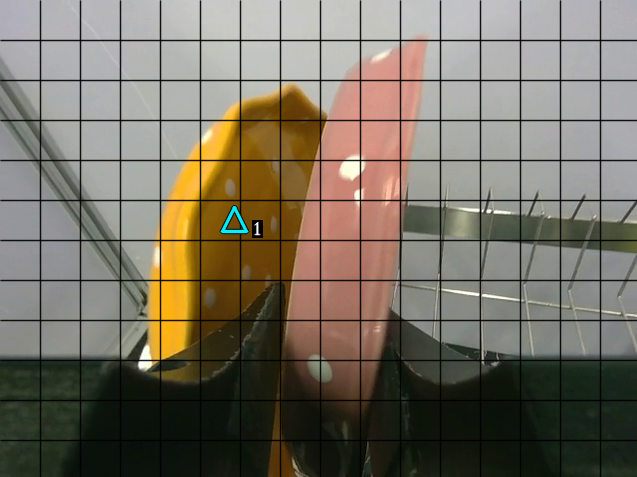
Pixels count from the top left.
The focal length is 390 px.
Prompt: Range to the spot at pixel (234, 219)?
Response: Maybe 13.8 cm.

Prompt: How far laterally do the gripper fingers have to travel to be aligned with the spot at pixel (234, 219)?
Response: Estimate: 2.9 cm left.

